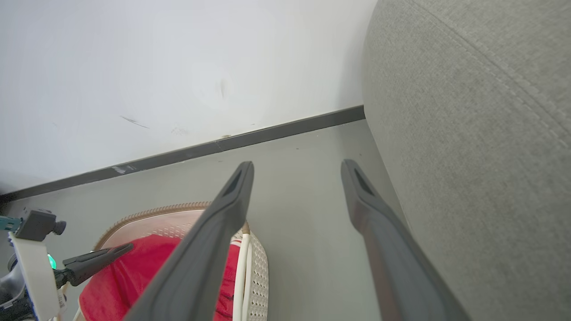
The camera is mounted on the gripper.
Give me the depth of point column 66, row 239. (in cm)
59.8 centimeters

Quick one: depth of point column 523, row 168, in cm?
11.0 centimeters

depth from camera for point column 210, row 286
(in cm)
6.2 centimeters

